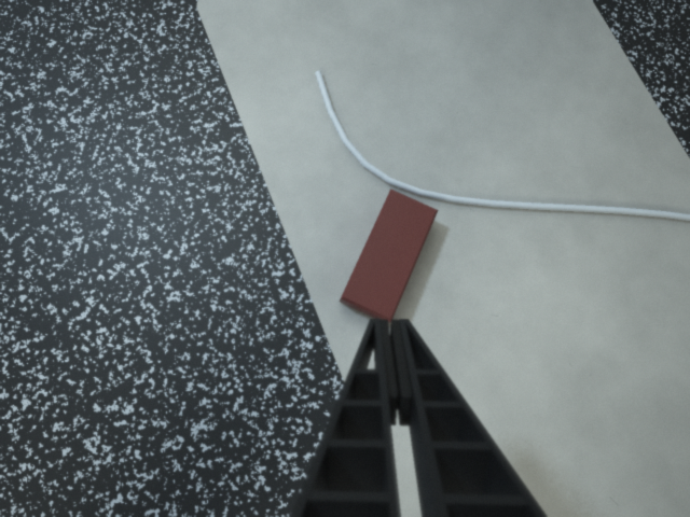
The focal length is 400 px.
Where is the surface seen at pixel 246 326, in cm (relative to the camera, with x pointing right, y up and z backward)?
(-5.8, -4.0, -23.2)

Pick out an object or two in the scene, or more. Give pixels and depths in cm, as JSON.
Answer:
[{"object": "block", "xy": [389, 256], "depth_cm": 22.8}]

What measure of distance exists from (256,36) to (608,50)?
10.05 inches

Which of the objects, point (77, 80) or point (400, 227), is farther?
point (77, 80)

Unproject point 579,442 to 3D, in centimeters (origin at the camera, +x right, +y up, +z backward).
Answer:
(13.6, -10.6, -23.0)

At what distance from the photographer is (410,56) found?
0.28m

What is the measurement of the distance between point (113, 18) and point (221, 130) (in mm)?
112

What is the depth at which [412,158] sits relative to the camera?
0.859 feet

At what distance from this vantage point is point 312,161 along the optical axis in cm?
25.7

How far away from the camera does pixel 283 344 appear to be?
0.760 ft

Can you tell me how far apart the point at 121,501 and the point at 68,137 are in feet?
0.71

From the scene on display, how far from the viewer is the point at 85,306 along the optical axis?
0.23 m

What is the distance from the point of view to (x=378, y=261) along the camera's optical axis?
22.7 cm

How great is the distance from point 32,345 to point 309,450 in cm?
16.6

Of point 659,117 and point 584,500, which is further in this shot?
point 659,117

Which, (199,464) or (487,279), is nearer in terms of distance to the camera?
(199,464)

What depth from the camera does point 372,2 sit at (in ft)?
0.94

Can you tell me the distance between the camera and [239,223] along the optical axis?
24.5 cm
